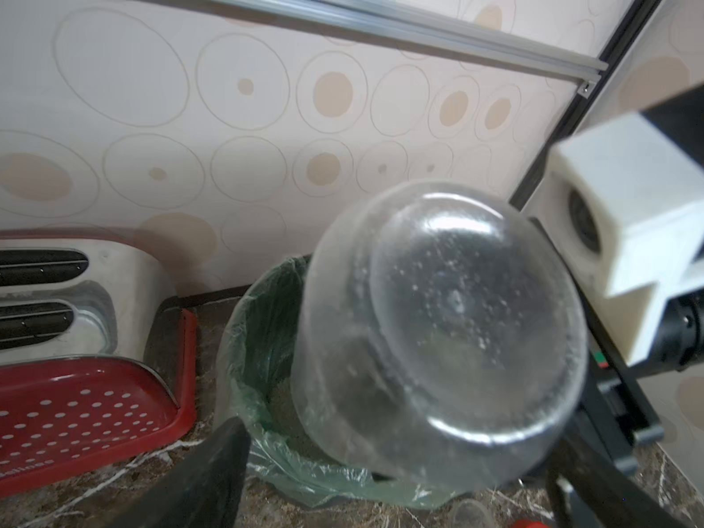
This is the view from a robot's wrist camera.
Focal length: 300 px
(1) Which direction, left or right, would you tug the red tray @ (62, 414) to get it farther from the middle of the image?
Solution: left
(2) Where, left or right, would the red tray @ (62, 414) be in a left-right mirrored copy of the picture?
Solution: right
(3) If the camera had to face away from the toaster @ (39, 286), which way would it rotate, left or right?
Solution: right
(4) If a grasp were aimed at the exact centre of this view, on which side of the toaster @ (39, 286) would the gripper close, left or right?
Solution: right
